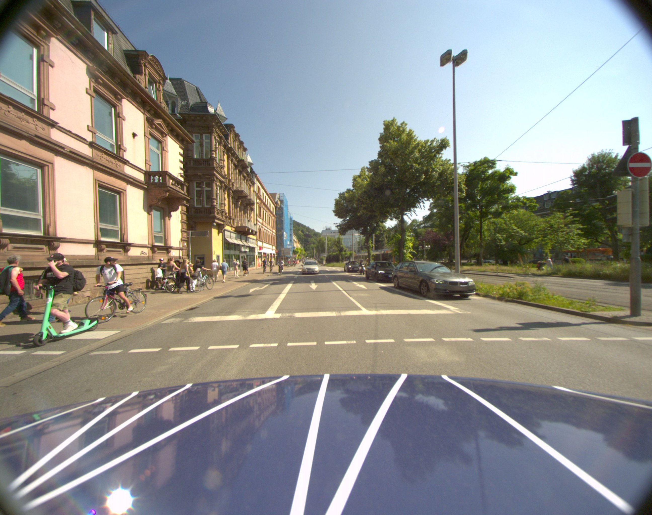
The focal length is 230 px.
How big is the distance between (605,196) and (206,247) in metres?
57.5

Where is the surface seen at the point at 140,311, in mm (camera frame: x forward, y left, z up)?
(7010, 5703, -1561)

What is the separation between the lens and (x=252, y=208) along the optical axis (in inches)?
1408

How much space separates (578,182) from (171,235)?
55.6 metres

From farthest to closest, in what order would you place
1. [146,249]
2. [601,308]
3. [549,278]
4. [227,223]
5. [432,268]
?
[227,223] → [549,278] → [146,249] → [432,268] → [601,308]

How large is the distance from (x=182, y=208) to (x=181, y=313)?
10.9 m

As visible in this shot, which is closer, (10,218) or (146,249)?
(10,218)

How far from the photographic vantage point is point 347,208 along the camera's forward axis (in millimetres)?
28819

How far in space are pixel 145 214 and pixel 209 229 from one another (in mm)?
8250

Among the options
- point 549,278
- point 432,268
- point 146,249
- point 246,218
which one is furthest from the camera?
point 246,218

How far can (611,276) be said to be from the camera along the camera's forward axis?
14.6 m

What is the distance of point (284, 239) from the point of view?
65.1 meters

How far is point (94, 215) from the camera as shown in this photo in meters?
9.25

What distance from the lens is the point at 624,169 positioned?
214 inches

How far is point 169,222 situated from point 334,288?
36.3 feet

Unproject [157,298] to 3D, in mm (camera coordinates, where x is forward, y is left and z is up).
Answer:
(10196, 7567, -1723)

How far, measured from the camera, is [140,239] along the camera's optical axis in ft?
38.8

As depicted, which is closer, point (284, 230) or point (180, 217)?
point (180, 217)

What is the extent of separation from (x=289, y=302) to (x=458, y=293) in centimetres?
628

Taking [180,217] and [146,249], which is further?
[180,217]

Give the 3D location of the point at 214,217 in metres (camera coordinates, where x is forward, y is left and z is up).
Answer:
(19.68, 9.69, 3.65)

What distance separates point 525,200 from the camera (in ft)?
81.2

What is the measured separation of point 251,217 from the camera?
119 ft
